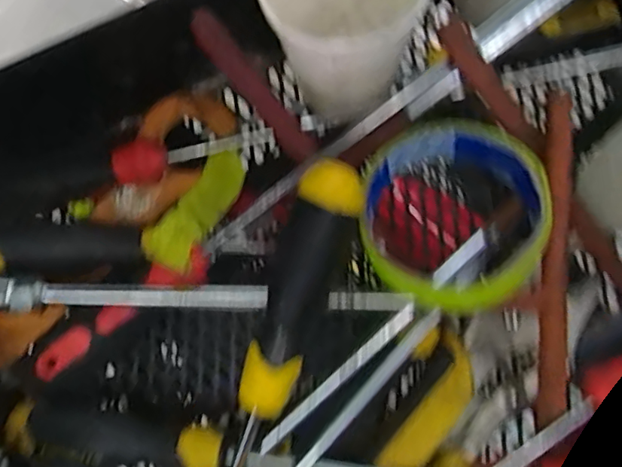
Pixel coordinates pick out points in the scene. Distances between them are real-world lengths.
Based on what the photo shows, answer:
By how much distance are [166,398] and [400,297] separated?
0.144 meters

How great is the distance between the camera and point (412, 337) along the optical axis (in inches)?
10.49

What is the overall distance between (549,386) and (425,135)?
13.5 cm

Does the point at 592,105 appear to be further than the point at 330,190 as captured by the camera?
Yes

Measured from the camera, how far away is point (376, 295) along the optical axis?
0.853 feet

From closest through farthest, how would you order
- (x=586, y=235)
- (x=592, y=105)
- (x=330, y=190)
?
(x=330, y=190), (x=586, y=235), (x=592, y=105)

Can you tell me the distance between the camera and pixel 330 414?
0.272m

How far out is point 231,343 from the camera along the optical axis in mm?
302

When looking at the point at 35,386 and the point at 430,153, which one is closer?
the point at 430,153

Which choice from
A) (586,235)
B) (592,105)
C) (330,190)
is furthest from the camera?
(592,105)

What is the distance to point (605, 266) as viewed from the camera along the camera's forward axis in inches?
11.36

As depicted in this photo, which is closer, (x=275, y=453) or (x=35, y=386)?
(x=275, y=453)

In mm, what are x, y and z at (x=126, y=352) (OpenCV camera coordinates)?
(-103, 66, 304)

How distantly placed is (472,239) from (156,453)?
0.609ft

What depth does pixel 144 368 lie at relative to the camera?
0.304 m

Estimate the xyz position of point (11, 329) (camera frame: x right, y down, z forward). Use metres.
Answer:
(-0.157, 0.050, 0.285)

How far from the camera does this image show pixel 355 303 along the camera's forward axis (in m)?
0.259

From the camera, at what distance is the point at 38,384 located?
1.028 ft

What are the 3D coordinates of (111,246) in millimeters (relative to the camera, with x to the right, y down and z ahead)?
(-105, 7, 286)

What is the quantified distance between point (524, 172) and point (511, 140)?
17mm

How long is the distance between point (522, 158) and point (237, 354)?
0.179m

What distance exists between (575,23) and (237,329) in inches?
10.12

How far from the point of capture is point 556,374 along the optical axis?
26.2 cm
